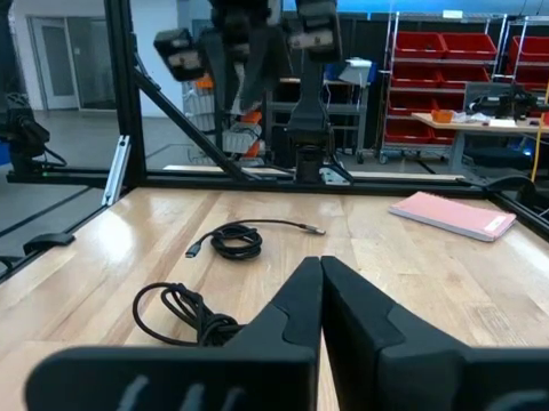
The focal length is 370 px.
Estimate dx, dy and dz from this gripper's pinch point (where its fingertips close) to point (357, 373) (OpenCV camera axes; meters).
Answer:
(0.003, 0.012, -0.041)

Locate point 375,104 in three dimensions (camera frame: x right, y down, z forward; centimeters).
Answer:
(124.0, -123.9, 450.5)

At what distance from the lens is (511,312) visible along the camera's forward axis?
1.240 feet

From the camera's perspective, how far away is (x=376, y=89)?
4.444 meters

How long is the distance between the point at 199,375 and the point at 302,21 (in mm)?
360

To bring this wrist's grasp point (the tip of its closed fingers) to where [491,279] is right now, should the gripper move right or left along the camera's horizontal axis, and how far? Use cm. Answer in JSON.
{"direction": "right", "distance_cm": 24.9}

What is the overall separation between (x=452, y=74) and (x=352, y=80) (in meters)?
1.094

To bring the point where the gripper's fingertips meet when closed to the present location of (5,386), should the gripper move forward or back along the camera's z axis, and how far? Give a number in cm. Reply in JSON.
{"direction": "forward", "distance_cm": 17.7}

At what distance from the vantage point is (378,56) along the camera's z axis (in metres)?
4.286

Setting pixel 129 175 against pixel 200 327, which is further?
pixel 129 175

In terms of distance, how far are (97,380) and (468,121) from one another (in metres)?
2.799

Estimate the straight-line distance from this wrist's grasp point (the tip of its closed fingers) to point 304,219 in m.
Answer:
0.505

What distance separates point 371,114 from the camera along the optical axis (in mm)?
4550

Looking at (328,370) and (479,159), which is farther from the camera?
(479,159)

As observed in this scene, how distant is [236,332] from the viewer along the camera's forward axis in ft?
1.033

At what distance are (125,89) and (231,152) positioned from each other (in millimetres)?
2330

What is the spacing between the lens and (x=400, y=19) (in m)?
4.150

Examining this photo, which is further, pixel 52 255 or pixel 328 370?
pixel 52 255

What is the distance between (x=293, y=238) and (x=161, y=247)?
187mm

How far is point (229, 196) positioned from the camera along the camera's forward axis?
715mm

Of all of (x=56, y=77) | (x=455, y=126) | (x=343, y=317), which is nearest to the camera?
(x=343, y=317)

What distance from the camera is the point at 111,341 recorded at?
1.096ft

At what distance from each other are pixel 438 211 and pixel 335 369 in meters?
0.600

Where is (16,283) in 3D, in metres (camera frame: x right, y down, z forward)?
(-0.294, 0.089, 0.424)

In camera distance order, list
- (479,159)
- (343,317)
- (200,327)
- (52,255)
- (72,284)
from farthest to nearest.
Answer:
(479,159) → (52,255) → (72,284) → (200,327) → (343,317)

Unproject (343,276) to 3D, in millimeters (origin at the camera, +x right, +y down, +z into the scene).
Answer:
(17, 17, 88)

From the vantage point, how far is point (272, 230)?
1.876ft
